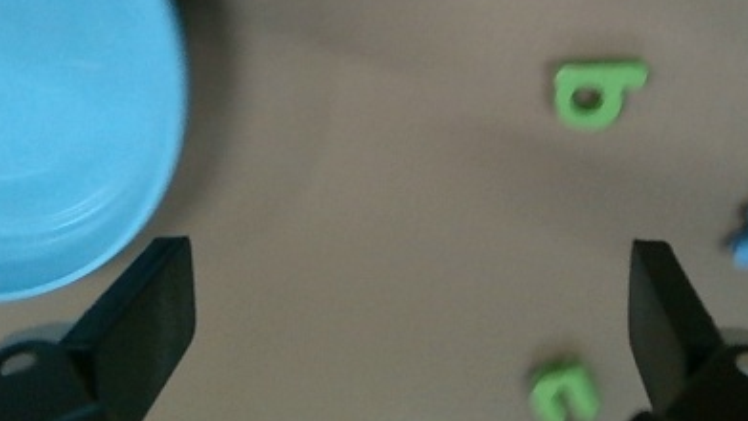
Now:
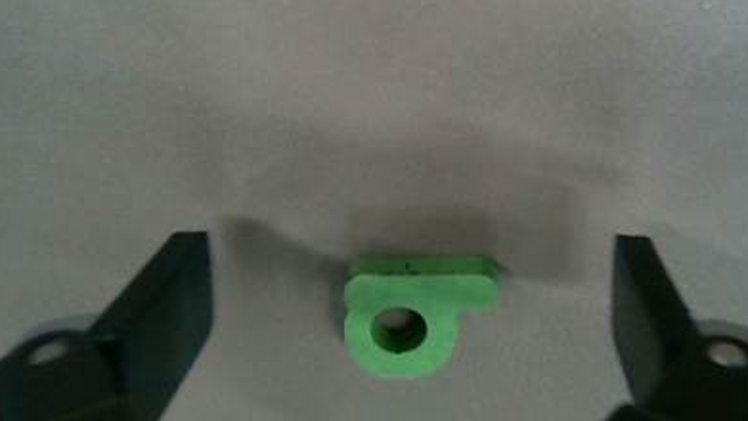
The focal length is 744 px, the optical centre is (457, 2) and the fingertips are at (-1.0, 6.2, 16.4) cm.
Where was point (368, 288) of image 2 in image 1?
[568, 76]
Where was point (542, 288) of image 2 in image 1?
[675, 77]
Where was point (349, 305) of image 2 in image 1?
[557, 86]
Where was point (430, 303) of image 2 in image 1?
[605, 84]
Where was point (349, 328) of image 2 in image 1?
[557, 98]
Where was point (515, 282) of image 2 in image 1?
[659, 72]
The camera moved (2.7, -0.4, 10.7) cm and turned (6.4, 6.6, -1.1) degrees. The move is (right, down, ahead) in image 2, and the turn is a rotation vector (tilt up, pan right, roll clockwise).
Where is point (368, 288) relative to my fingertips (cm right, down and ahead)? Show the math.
Same point in image 1: (568, 76)
Lens distortion: small
Without the rotation = (568, 76) rotated by (-6.4, -6.6, 1.1) degrees = (480, 161)
Disparity in y = 161 − 288 = -127 px
Pixels from centre = 161 − 2 = 159 px
Depth = (focal length × move down − pixels from centre × move ahead) / disparity = (744 × (-0.4) − 159 × 10.7) / (-127) = (-297.6 − 1701.3) / (-127) = -1998.9 / (-127) = 15.7 cm
Right of the camera = (x − centre x) × depth / focal length = (368 − 457) × 15.7 / 744 = -1.9 cm
Down from the camera = (y − centre y) × depth / focal length = (288 − 2) × 15.7 / 744 = 6.0 cm
From the fingertips = (right, down, depth) − fingertips = (-1.9, 6.0, 15.7) − (-1.0, 6.2, 16.4) = (-0.9, -0.2, -0.7) cm
Between the fingers? yes
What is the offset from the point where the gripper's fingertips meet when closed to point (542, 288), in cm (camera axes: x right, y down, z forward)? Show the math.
Same point in image 1: (675, 77)
Lens distortion: small
Without the rotation = (675, 77) rotated by (-6.4, -6.6, 1.1) degrees = (585, 163)
Disparity in y = 163 − 288 = -125 px
Pixels from centre = 163 − 2 = 161 px
Depth = (focal length × move down − pixels from centre × move ahead) / disparity = (744 × (-0.4) − 161 × 10.7) / (-125) = (-297.6 − 1722.7) / (-125) = -2020.3 / (-125) = 16.2 cm
Right of the camera = (x − centre x) × depth / focal length = (542 − 457) × 16.2 / 744 = 1.9 cm
Down from the camera = (y − centre y) × depth / focal length = (288 − 2) × 16.2 / 744 = 6.2 cm
From the fingertips = (right, down, depth) − fingertips = (1.9, 6.2, 16.2) − (-1.0, 6.2, 16.4) = (2.9, 0.0, -0.2) cm
Between the fingers? maybe
